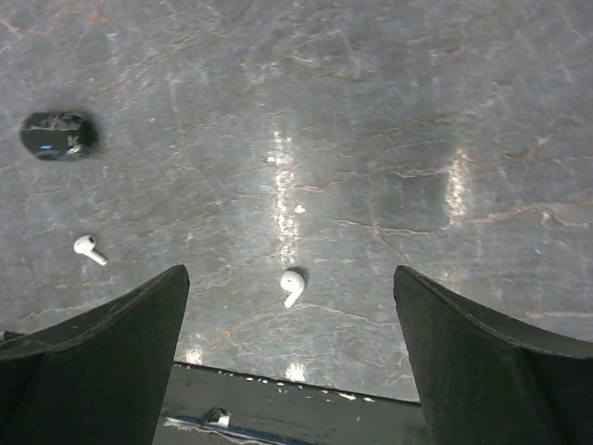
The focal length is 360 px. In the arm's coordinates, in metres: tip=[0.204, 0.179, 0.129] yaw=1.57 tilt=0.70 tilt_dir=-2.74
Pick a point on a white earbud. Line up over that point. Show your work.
White earbud: at (291, 282)
Going straight down, the gripper lands at: (342, 215)
Error right in the image: about -0.035 m
Error up in the image: about -0.051 m
Image right, in the arm's axes = (cos(yaw), sin(yaw)) = (cos(1.57), sin(1.57)) = (0.001, 1.000)
Image up, in the arm's axes = (-sin(yaw), cos(yaw)) = (-1.000, 0.001)
Move = error right * image right + error up * image up = -0.035 * (0.001, 1.000) + (-0.051) * (-1.000, 0.001) = (0.051, -0.035) m
Target = tip + move = (0.204, 0.179) + (0.051, -0.035) = (0.255, 0.144) m
Distance to move = sqrt(0.051^2 + (-0.035)^2) = 0.062 m
Lined up to begin with (within 0.02 m)? 0.062 >= 0.02, so no
